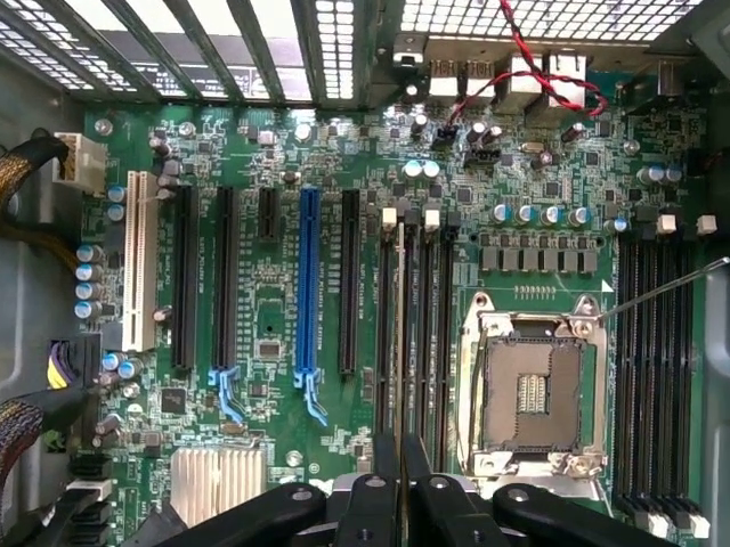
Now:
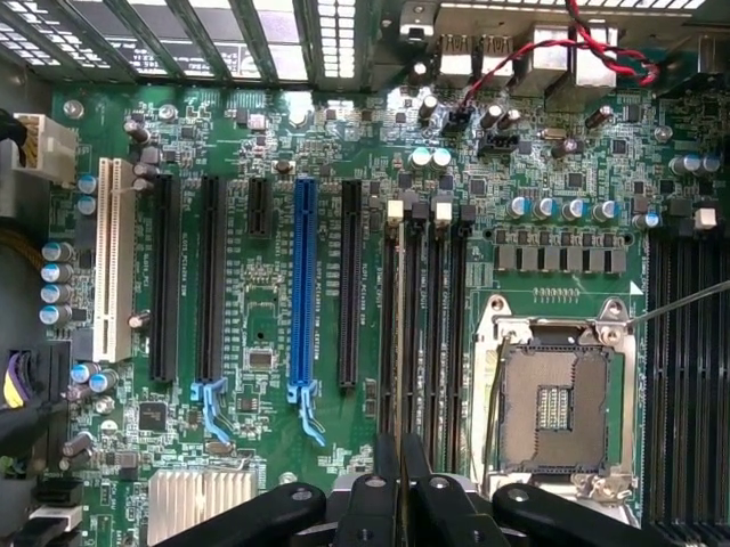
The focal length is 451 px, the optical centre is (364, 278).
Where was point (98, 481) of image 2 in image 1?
[125, 458]
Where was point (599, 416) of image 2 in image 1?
[573, 401]
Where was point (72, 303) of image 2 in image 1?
[102, 299]
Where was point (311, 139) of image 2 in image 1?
[315, 153]
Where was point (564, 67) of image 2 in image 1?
[538, 90]
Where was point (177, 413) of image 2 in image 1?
[195, 397]
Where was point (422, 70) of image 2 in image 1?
[414, 91]
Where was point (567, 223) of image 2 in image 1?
[545, 228]
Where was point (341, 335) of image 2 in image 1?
[341, 328]
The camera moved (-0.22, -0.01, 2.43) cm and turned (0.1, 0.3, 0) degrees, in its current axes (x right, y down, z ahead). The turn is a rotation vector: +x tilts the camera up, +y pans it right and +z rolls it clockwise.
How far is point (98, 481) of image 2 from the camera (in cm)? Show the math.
In image 1: (125, 458)
Lens distortion: small
Without the rotation = (125, 458) rotated by (-0.1, -0.3, 0) degrees = (122, 459)
Shift in x = 122 − 98 = 24 px
Pixels from centre = 122 − 364 = -242 px
Depth = (focal length × move right − pixels from centre × move ahead) ÷ shift = (451 × (-0.22) − (-242) × 2.43) ÷ 24 = (-99.22 − (-588.06)) ÷ 24 = 488.84 ÷ 24 = 20.4 cm
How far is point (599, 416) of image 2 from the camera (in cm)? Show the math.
In image 1: (573, 401)
Lens distortion: small
Without the rotation = (573, 401) rotated by (-0.1, -0.3, 0) degrees = (570, 402)
Shift in x = 570 − 599 = -29 px
Pixels from centre = 570 − 364 = 206 px
Depth = (focal length × move right − pixels from centre × move ahead) ÷ shift = (451 × (-0.22) − 206 × 2.43) ÷ (-29) = (-99.22 − 500.58) ÷ (-29) = -599.8 ÷ (-29) = 20.7 cm
